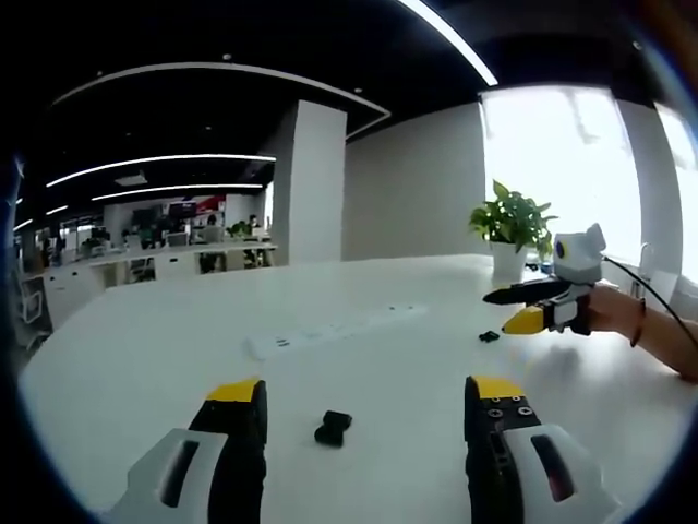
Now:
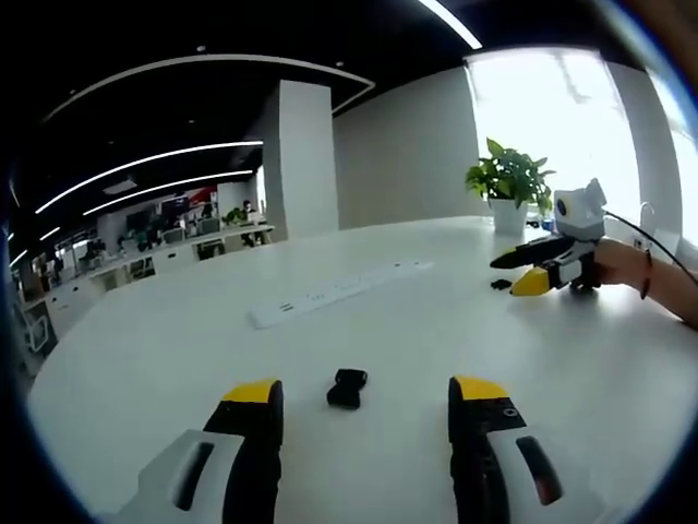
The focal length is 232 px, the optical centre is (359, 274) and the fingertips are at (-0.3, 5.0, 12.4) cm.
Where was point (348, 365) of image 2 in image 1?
[336, 409]
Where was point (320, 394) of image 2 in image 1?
[308, 431]
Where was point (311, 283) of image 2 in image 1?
[308, 317]
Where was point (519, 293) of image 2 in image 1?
[512, 331]
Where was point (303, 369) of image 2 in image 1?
[295, 406]
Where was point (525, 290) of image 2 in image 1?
[518, 329]
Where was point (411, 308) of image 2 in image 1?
[401, 355]
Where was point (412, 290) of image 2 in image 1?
[405, 337]
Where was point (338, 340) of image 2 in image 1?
[329, 381]
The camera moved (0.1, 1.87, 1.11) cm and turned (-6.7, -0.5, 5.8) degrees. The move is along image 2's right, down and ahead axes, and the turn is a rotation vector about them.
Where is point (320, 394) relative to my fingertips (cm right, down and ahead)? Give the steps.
In image 1: (308, 431)
Lens distortion: too large to triangulate
Estimated depth ≈ 12.9 cm
Right of the camera ≈ -2.4 cm
Down from the camera ≈ 7.5 cm
Offset = (right, down, depth) - fingertips = (-2.4, 7.5, 12.9) - (-0.3, 5.0, 12.4) = (-2.1, 2.5, 0.5) cm
Between the fingers? no
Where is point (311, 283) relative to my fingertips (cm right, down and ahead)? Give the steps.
In image 1: (308, 317)
Lens distortion: too large to triangulate
Estimated depth ≈ 33.4 cm
Right of the camera = (x - centre x) * depth / focal length = (311 - 359) * 33.4 / 232 = -6.9 cm
Down from the camera = (y - centre y) * depth / focal length = (283 - 274) * 33.4 / 232 = 1.3 cm
Offset = (right, down, depth) - fingertips = (-6.9, 1.3, 33.4) - (-0.3, 5.0, 12.4) = (-6.6, -3.7, 21.0) cm
Between the fingers? no
